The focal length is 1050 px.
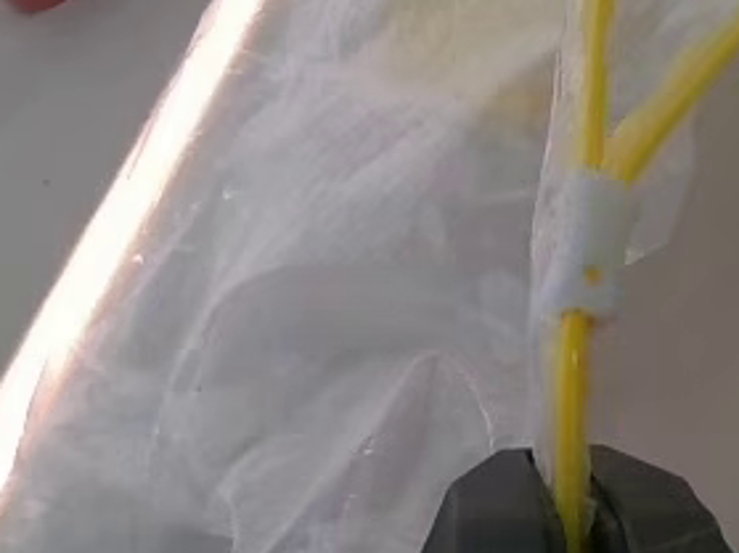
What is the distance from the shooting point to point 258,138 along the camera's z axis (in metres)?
0.253

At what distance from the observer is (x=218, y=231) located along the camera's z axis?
0.241 metres

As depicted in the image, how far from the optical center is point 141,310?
0.793 ft

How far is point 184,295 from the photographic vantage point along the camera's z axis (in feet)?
0.770

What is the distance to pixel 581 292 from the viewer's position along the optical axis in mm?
96

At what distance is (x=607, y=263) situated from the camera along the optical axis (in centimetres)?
9.8

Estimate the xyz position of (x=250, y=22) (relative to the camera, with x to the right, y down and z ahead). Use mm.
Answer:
(-33, -72, 312)

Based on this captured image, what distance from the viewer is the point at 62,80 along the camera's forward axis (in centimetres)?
37.9

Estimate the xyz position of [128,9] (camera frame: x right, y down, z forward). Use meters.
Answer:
(-0.083, -0.091, 0.382)

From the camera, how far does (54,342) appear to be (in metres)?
0.269

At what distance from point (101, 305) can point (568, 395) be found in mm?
185

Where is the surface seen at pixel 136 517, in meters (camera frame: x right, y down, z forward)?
(-0.044, 0.045, 0.197)

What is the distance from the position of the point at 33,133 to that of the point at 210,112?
0.110m

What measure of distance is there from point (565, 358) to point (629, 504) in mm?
19

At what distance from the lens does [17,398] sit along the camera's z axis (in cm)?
26.2

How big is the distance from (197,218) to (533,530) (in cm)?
18.4

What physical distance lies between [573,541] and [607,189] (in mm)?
34
